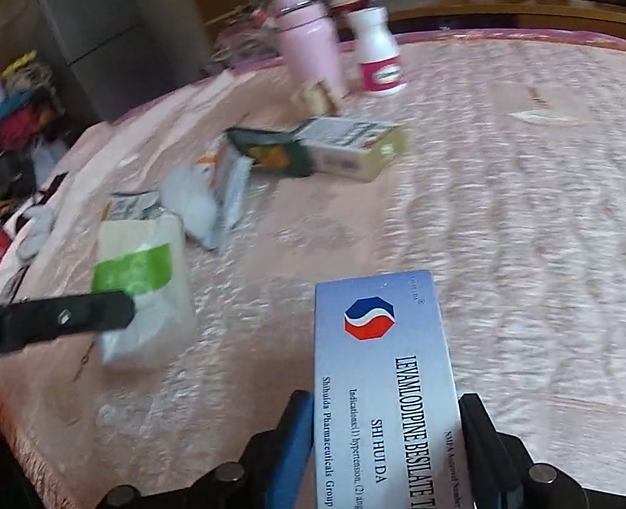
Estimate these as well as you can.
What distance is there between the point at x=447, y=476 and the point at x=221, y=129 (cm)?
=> 53.9 centimeters
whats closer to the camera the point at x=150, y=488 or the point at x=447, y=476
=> the point at x=447, y=476
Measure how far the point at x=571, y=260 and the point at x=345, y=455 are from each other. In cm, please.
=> 16.9 centimeters
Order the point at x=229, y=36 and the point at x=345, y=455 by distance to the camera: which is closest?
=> the point at x=345, y=455
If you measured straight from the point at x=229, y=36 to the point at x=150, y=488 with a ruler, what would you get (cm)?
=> 172.5 centimeters
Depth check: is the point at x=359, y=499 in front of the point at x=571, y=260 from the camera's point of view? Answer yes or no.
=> yes
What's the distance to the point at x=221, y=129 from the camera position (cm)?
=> 53.2 centimeters
